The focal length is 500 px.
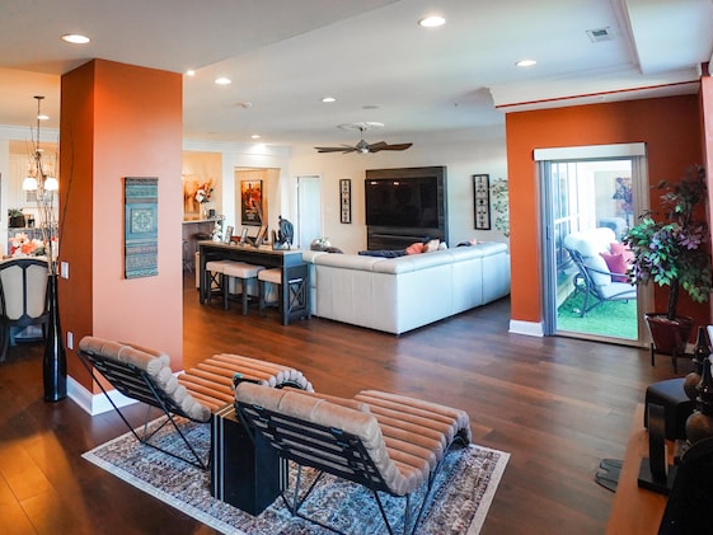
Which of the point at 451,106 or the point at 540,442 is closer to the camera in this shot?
the point at 540,442

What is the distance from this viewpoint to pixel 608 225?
18.1ft

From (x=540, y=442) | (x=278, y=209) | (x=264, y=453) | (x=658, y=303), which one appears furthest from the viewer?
(x=278, y=209)

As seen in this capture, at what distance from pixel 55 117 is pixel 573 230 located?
7064 mm

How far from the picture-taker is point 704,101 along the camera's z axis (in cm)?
419

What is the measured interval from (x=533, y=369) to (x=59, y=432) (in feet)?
12.6

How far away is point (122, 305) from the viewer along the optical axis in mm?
3720

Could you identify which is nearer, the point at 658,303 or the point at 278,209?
the point at 658,303

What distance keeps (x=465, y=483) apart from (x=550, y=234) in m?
3.71

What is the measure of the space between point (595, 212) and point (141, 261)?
4.66 metres

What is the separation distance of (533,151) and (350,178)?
6.21 meters

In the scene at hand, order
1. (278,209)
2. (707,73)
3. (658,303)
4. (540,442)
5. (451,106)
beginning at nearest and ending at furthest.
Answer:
(540,442) → (707,73) → (658,303) → (451,106) → (278,209)

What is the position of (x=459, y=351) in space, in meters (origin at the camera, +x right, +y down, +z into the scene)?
(1.05, 0.86, 5.12)

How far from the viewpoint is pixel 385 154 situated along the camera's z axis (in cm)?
1065

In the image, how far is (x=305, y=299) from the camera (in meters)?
6.60

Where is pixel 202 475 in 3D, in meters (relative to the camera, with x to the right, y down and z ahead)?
(-0.86, 1.16, 2.75)

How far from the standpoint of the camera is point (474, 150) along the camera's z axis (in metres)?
9.32

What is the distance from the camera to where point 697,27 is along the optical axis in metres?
3.24

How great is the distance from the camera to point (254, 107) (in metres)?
6.49

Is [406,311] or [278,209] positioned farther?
[278,209]

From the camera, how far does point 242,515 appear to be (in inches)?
94.9

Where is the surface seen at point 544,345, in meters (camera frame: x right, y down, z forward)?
(2.00, 0.83, 5.36)

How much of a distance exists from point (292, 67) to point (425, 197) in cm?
570
